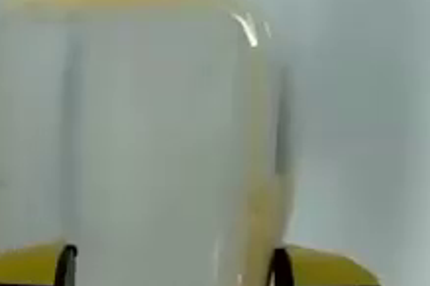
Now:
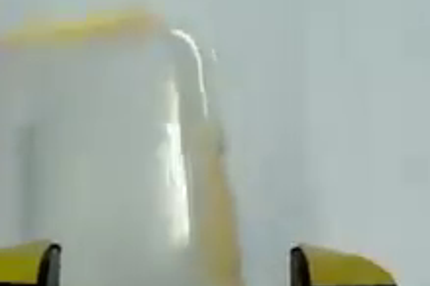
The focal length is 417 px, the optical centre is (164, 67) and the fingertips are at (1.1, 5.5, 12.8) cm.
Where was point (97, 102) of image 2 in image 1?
[135, 71]
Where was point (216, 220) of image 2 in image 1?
[250, 217]
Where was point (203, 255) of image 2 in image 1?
[233, 250]
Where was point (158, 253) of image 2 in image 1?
[189, 250]
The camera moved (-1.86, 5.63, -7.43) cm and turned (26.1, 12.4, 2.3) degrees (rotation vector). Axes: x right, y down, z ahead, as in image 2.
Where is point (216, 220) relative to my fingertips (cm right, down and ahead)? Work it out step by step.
Match in image 1: (250, 217)
Lens distortion: significant, but it mostly cancels in the depth
Without the rotation = (250, 217) rotated by (-26.1, -12.4, -2.3) degrees = (183, 484)
Shift in y = 484 − 220 = 264 px
Pixels from centre = 484 − 67 = 417 px
Depth = (focal length × move down − pixels from centre × move ahead) ÷ shift = (417 × 5.63 − 417 × (-7.43)) ÷ 264 = (2347.71 − (-3098.31)) ÷ 264 = 5446.02 ÷ 264 = 20.6 cm
Right of the camera ≈ 2.7 cm
Down from the camera ≈ 8.0 cm
From the fingertips = (right, down, depth) − fingertips = (2.7, 8.0, 20.6) − (1.1, 5.5, 12.8) = (1.6, 2.5, 7.8) cm
Would closing now pinch that exact spot? no
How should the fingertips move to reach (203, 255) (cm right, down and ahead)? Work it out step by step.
Match in image 1: (233, 250)
Lens distortion: significant, but it mostly cancels in the depth
Without the rotation = (233, 250) rotated by (-26.1, -12.4, -2.3) degrees = (165, 550)
Shift in y = 550 − 255 = 295 px
Pixels from centre = 550 − 67 = 483 px
Depth = (focal length × move down − pixels from centre × move ahead) ÷ shift = (417 × 5.63 − 483 × (-7.43)) ÷ 295 = (2347.71 − (-3588.69)) ÷ 295 = 5936.4 ÷ 295 = 20.1 cm
Right of the camera ≈ 2.0 cm
Down from the camera ≈ 9.8 cm
From the fingertips = (right, down, depth) − fingertips = (2.0, 9.8, 20.1) − (1.1, 5.5, 12.8) = (0.9, 4.3, 7.3) cm
Would closing now pinch that exact spot? no
